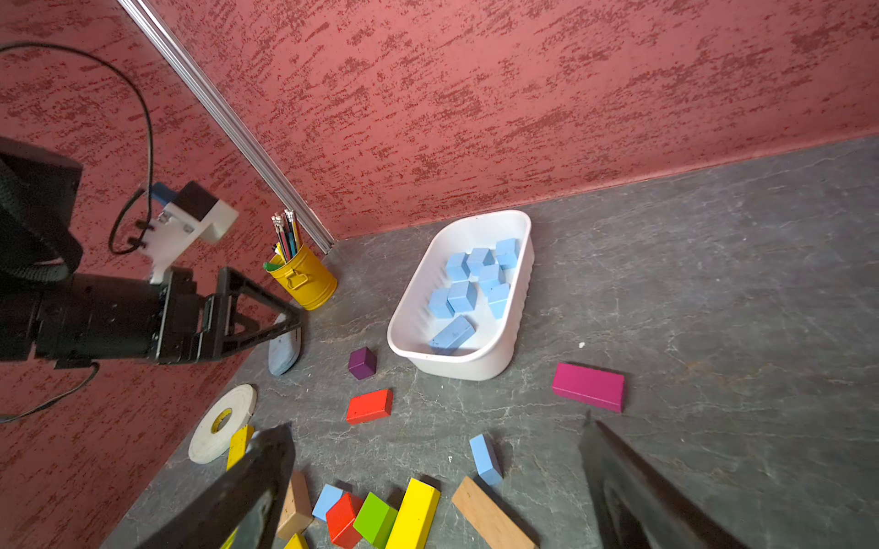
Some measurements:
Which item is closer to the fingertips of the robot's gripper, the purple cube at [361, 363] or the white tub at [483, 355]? white tub
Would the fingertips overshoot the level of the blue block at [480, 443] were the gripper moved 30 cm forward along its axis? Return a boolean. True
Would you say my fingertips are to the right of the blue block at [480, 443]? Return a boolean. False
